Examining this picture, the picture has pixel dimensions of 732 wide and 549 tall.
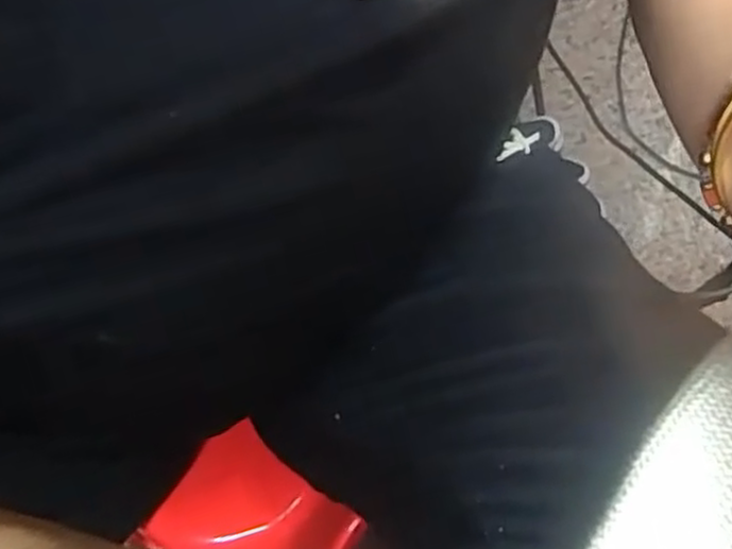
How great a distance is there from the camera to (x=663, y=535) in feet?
0.504

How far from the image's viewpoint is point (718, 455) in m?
0.162

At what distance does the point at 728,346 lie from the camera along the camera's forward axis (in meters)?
0.188

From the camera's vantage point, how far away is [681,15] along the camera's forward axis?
0.265m

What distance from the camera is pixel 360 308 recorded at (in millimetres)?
313
